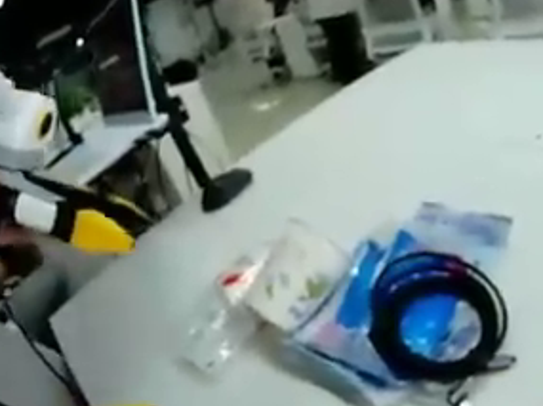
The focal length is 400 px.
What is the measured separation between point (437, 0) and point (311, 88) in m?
1.496

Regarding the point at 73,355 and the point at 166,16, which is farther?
the point at 166,16

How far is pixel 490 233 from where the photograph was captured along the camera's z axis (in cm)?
32.7

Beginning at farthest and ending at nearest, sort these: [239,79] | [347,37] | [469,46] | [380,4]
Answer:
1. [239,79]
2. [347,37]
3. [380,4]
4. [469,46]

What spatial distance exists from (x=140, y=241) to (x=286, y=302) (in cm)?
41.4

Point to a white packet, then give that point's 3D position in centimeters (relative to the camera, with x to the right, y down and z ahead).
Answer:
(292, 273), at (1.6, 5.6, 31.8)

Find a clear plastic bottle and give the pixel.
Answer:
[223,317]

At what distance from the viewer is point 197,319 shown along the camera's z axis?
422mm

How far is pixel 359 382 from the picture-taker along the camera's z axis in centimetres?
25.9

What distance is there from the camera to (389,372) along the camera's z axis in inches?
10.08

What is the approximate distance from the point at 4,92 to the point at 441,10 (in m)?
3.685

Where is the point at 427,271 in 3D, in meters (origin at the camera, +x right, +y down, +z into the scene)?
(0.128, 0.057, 0.312)

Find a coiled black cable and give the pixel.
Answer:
(435, 311)

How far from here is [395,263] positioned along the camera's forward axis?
1.054 feet

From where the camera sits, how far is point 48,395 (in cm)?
37.3

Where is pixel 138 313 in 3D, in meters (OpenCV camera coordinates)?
(-0.172, 0.136, 0.478)

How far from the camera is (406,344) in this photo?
10.74 inches

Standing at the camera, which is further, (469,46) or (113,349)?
(469,46)

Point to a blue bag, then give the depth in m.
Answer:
(357, 290), 0.330 m

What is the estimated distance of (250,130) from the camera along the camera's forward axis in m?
3.400

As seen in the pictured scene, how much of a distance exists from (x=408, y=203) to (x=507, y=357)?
0.797 ft
